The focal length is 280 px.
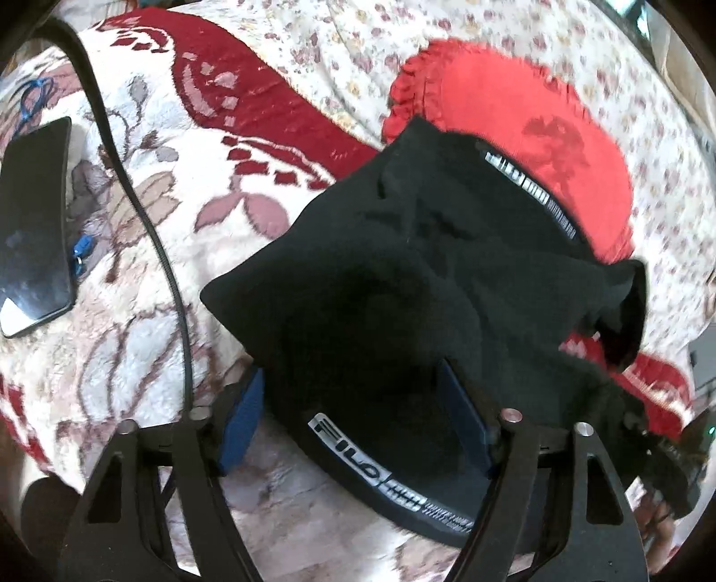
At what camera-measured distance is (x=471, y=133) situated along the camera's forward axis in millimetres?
224

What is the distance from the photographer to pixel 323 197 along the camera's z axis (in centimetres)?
16.8

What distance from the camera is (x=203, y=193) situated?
0.17 metres

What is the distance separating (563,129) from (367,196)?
27.7cm

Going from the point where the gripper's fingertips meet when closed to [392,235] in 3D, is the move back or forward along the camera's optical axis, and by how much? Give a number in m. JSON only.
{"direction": "forward", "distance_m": 0.028}

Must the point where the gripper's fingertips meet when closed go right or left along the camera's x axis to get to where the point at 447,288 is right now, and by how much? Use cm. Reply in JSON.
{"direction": "right", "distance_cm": 5.2}

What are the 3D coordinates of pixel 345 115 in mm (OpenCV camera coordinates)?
(-12, -238, 315)

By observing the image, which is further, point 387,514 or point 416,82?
point 416,82

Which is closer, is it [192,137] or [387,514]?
[387,514]

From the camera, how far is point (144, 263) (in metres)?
0.13

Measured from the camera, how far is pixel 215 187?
17.9 cm

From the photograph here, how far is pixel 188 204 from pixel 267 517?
197 millimetres

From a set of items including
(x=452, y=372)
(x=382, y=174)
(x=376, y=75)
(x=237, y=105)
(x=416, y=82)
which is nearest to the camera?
(x=452, y=372)

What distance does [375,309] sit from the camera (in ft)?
0.43

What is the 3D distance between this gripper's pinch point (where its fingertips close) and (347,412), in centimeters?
2.4

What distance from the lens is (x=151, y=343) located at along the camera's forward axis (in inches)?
4.35

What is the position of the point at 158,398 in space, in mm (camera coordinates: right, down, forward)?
(-93, 50, 100)

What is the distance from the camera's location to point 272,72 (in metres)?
0.25

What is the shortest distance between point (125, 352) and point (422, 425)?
15.2 centimetres

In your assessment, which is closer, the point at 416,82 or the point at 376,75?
the point at 416,82

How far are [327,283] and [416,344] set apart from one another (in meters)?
0.05

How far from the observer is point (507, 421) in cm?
6.8

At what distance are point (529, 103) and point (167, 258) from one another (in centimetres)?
37.8

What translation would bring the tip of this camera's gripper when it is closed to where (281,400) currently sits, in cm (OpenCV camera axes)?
(-3.3, 1.3, -1.5)

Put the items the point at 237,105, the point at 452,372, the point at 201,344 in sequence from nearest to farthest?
the point at 452,372, the point at 201,344, the point at 237,105

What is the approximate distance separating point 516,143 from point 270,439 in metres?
0.33

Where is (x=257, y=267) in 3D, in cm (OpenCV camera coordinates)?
(-4.7, -1.2, 12.8)
